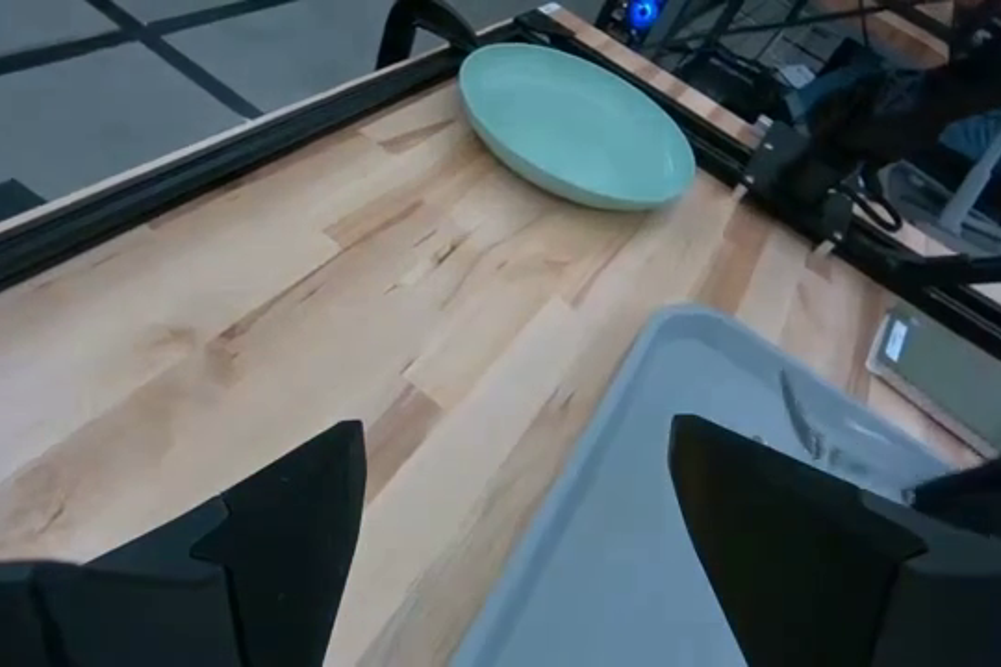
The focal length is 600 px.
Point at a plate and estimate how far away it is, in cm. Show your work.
Pixel: (573, 128)
Edges: (461, 72), (688, 186)
Size in pixels = sqrt((688 - 461)**2 + (186 - 72)**2) = 254 px
Actual size ~ 24.6 cm
Depth = focal length * actual size / size in pixels = 600 * 24.6 / 254 = 58.1 cm
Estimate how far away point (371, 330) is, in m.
0.390
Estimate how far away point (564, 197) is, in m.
0.531
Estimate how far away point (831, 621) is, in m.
0.067
